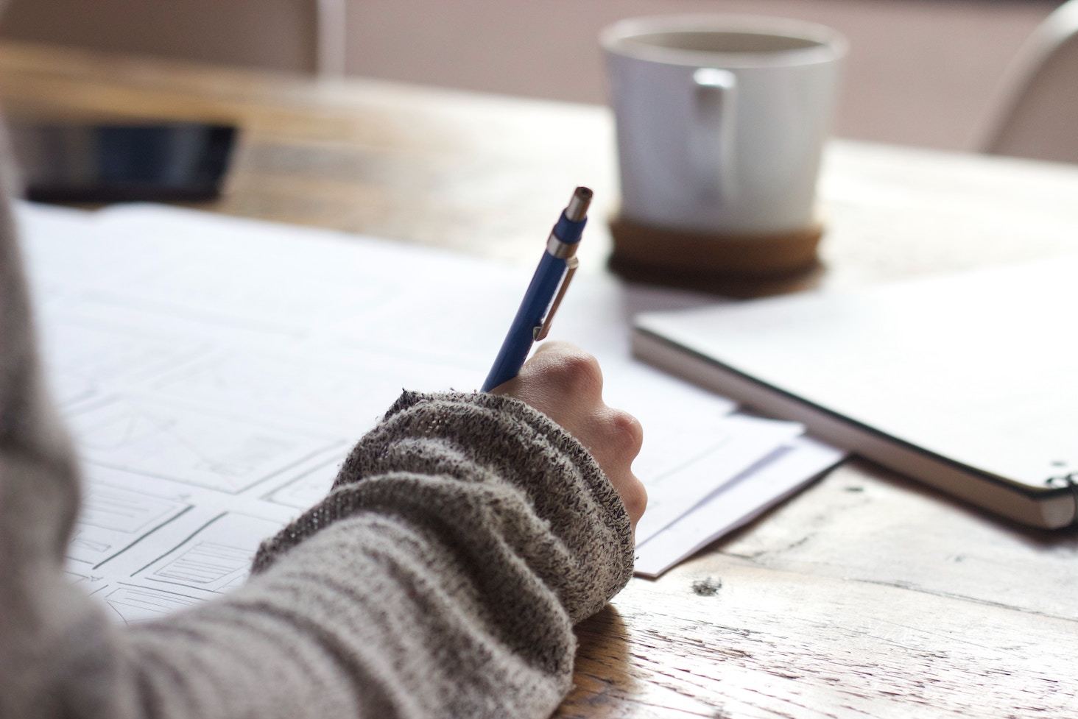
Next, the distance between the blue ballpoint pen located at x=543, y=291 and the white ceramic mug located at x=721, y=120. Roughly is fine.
Approximately 21 centimeters

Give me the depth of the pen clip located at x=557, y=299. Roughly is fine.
Approximately 47 centimeters

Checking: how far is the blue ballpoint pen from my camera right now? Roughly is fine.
Approximately 47 centimeters

